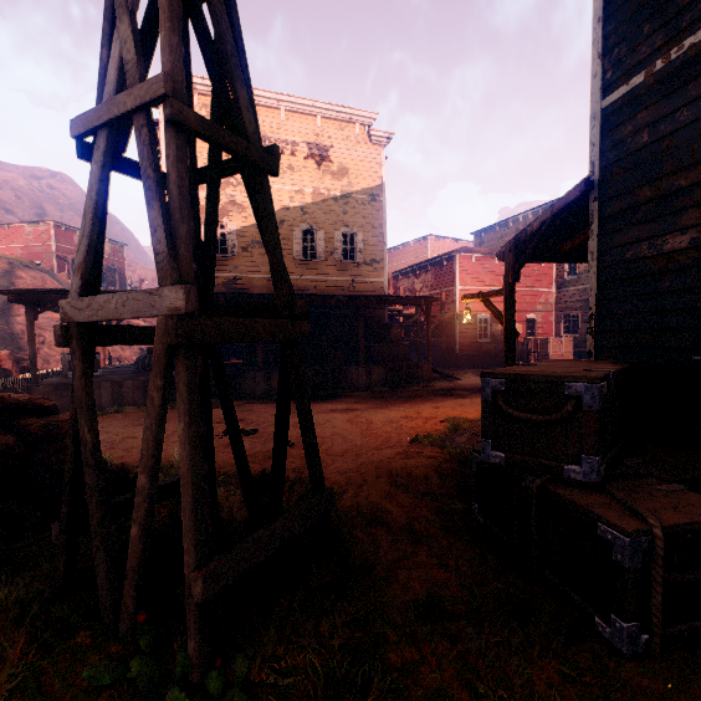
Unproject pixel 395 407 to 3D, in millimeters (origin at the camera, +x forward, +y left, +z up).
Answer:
(11880, -1384, -1729)

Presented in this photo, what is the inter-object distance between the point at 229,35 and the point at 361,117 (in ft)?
60.9

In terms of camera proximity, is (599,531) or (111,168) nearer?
(599,531)

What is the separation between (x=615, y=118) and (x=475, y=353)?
20426mm

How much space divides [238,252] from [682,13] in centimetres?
1597

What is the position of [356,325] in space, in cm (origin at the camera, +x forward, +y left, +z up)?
(1989, -31, 122)

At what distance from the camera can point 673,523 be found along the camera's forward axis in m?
2.48

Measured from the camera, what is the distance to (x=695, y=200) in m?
4.15

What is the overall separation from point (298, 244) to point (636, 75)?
15.2 metres

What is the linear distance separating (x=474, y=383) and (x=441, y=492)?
1276 cm

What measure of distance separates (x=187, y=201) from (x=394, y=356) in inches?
622

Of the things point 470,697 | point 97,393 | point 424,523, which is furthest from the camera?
point 97,393

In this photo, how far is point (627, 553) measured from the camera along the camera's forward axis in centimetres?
244

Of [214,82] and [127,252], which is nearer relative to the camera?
[214,82]

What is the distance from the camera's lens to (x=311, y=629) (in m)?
2.77

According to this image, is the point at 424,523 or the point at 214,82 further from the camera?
the point at 424,523

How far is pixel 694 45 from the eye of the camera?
4186 millimetres

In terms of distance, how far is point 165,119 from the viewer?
8.92ft

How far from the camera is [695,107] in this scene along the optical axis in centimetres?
417

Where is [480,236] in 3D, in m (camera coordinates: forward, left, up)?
(34.93, -11.37, 9.81)

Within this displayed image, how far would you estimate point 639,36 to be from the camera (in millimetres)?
4802

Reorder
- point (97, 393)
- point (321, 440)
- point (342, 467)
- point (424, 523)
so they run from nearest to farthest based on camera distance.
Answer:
point (424, 523), point (342, 467), point (321, 440), point (97, 393)

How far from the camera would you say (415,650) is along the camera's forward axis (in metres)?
2.60
